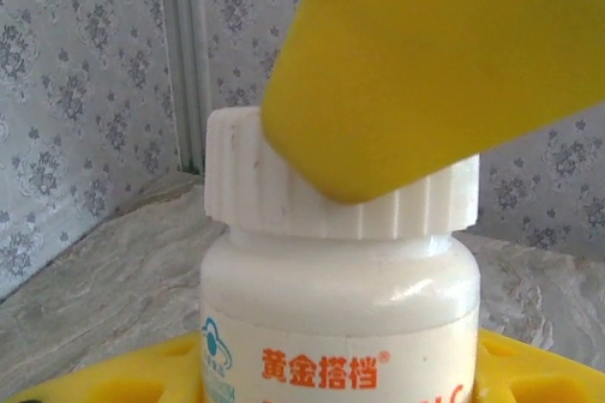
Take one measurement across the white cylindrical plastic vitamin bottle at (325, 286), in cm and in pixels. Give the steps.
Actual size ≈ 4.0 cm
Endpoints: (202, 286), (478, 286)
Size in pixels = 478 - 202 = 276 px
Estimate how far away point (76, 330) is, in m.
0.442
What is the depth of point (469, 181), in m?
0.067
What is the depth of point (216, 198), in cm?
6.6
